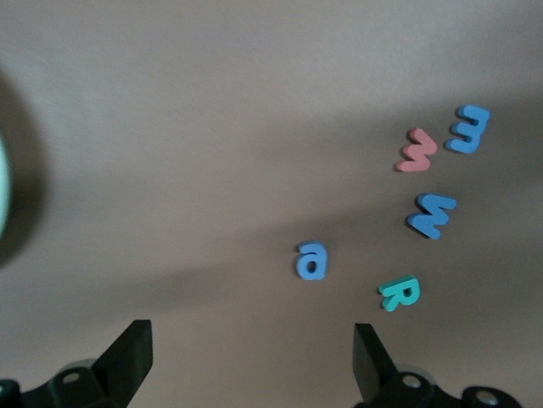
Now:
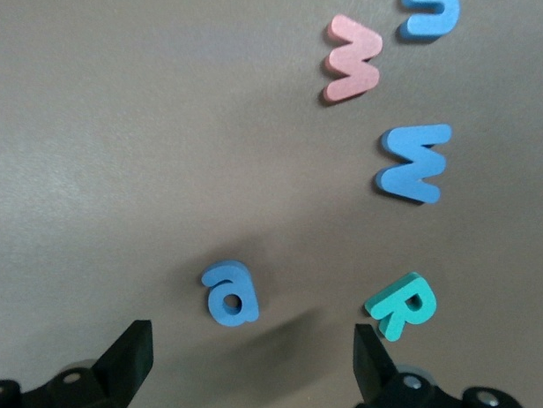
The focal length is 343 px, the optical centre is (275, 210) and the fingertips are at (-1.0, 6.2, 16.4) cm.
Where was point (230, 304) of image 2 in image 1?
[310, 266]
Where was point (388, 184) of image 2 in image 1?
[414, 222]
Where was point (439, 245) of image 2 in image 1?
[430, 263]
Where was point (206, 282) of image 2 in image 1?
[302, 250]
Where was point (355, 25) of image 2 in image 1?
[426, 135]
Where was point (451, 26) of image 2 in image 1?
[473, 150]
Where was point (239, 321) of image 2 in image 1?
[312, 278]
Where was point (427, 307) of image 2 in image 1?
[414, 297]
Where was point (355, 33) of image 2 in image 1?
[425, 139]
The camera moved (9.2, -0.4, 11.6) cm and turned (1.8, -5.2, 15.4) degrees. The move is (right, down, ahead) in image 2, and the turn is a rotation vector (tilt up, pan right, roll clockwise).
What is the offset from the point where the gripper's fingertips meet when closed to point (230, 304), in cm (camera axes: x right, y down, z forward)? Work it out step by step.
Match in image 1: (310, 266)
Lens distortion: small
Without the rotation = (310, 266) rotated by (-1.8, 5.2, -15.4) degrees = (357, 262)
Shift in x = 357 - 230 = 127 px
Pixels from centre = 357 - 275 = 82 px
Depth = (focal length · move right - pixels from centre · move ahead) / shift = (343 · 9.2 - 82 · 11.6) / 127 = (3155.6 - 951.2) / 127 = 2204.4 / 127 = 17.4 cm
Right of the camera = (x - centre x) · depth / focal length = (230 - 275) · 17.4 / 343 = -2.3 cm
Down from the camera = (y - centre y) · depth / focal length = (304 - 210) · 17.4 / 343 = 4.8 cm
From the fingertips = (right, down, depth) - fingertips = (-2.3, 4.8, 17.4) - (-1.0, 6.2, 16.4) = (-1.3, -1.4, 1.0) cm
Between the fingers? maybe
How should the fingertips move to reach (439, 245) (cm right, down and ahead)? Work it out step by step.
Match in image 1: (430, 263)
Lens distortion: small
Without the rotation = (430, 263) rotated by (-1.8, 5.2, -15.4) degrees = (480, 227)
Shift in x = 480 - 439 = 41 px
Pixels from centre = 480 - 275 = 205 px
Depth = (focal length · move right - pixels from centre · move ahead) / shift = (343 · 9.2 - 205 · 11.6) / 41 = (3155.6 - 2378) / 41 = 777.6 / 41 = 19.0 cm
Right of the camera = (x - centre x) · depth / focal length = (439 - 275) · 19.0 / 343 = 9.1 cm
Down from the camera = (y - centre y) · depth / focal length = (245 - 210) · 19.0 / 343 = 1.9 cm
From the fingertips = (right, down, depth) - fingertips = (9.1, 1.9, 19.0) - (-1.0, 6.2, 16.4) = (10.1, -4.3, 2.6) cm
Between the fingers? no
